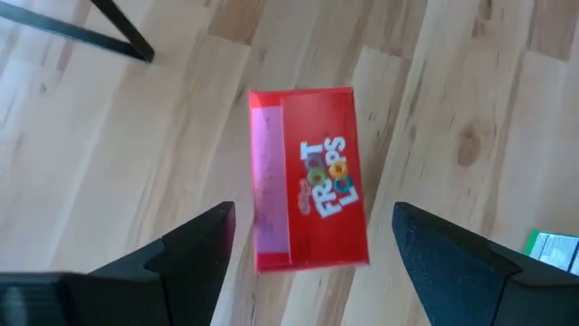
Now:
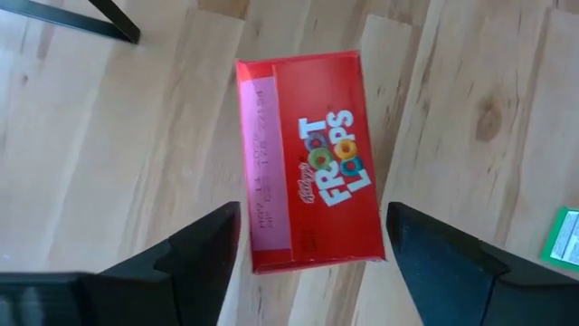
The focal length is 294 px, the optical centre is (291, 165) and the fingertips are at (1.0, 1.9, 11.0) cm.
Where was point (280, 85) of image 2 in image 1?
[286, 113]
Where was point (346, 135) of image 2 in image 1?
[339, 157]
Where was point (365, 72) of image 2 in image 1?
[356, 105]
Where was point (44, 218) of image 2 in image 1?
[51, 221]
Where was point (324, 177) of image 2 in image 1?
[319, 192]
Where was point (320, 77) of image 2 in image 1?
[320, 108]
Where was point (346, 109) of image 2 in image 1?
[340, 135]
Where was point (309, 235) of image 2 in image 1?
[305, 241]
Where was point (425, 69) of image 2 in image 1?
[413, 99]
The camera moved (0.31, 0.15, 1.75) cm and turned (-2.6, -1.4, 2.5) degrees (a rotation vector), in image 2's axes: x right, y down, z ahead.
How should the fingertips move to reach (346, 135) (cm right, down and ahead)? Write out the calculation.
In image 1: (339, 157)
Lens distortion: small
Corrected for the turn = (339, 157) rotated by (2.6, 1.4, -2.5) degrees = (346, 141)
Disparity in y = 141 − 135 = 6 px, too small to triangulate
Estimated depth ≈ 9.5 cm
Right of the camera = (x − centre x) × depth / focal length = (346 − 291) × 9.5 / 294 = 1.8 cm
Down from the camera = (y − centre y) × depth / focal length = (135 − 165) × 9.5 / 294 = -1.0 cm
From the fingertips = (right, down, depth) − fingertips = (1.8, -1.0, 9.5) − (1.0, 1.9, 11.0) = (0.8, -2.9, -1.5) cm
Would closing now pinch that exact spot? no
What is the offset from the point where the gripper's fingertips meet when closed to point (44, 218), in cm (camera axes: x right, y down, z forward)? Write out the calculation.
In image 1: (51, 221)
Lens distortion: small
Corrected for the turn = (51, 221) rotated by (2.6, 1.4, -2.5) degrees = (67, 216)
Disparity in x = 67 − 44 = 23 px
Pixels from centre = 67 − 291 = -224 px
Depth = (focal length × move right − pixels from centre × move ahead) / disparity = (294 × 0.31 − (-224) × 1.75) / 23 = (91.14 − (-392)) / 23 = 483.14 / 23 = 21.0 cm
Right of the camera ≈ -17.9 cm
Down from the camera ≈ 3.9 cm
From the fingertips = (right, down, depth) − fingertips = (-17.9, 3.9, 21.0) − (1.0, 1.9, 11.0) = (-18.9, 2.0, 10.0) cm
Would closing now pinch that exact spot? no
